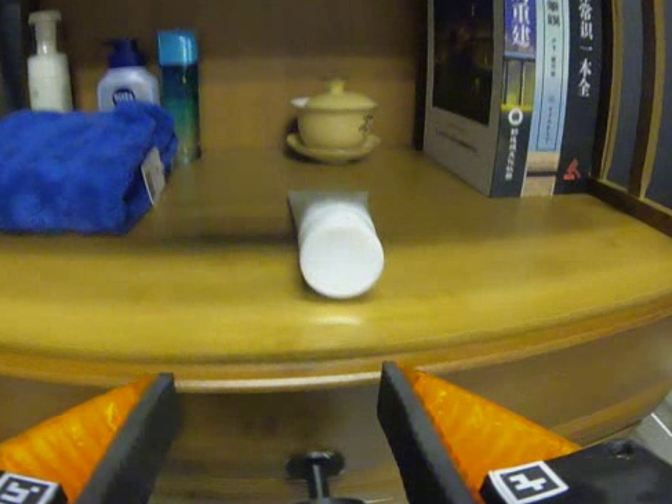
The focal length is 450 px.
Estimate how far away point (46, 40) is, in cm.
40.2
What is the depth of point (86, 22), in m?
0.442
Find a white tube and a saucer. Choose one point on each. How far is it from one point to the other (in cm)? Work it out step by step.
White tube: at (338, 242), depth ≈ 18.7 cm
Saucer: at (333, 155), depth ≈ 41.1 cm
Difference in the image plane ≈ 7.4 cm
Depth difference = 41.1 − 18.7 = 22.4 cm
Straight-line distance = √(difference in the image plane² + depth difference²) = √(7.4² + 22.4²) = 23.6 cm
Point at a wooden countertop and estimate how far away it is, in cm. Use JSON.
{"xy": [206, 294], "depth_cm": 20.5}
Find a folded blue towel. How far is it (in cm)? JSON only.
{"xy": [47, 171], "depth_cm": 26.0}
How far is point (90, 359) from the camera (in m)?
0.157
